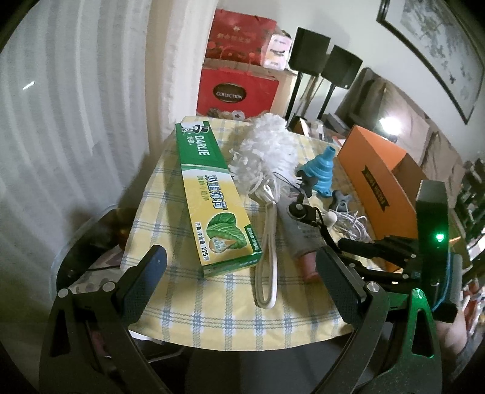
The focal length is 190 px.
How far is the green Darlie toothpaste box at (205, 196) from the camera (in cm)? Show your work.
Actual size ≈ 5.4 cm
Endpoints: (186, 202), (236, 189)
Apparent size = sqrt((236 - 186)^2 + (202 - 189)^2) = 52 px
Distance = focal length * actual size / apparent size = 190 * 5.4 / 52 = 19.7 cm
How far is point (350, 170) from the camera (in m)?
0.344
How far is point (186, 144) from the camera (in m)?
0.241
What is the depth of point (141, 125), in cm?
34.6
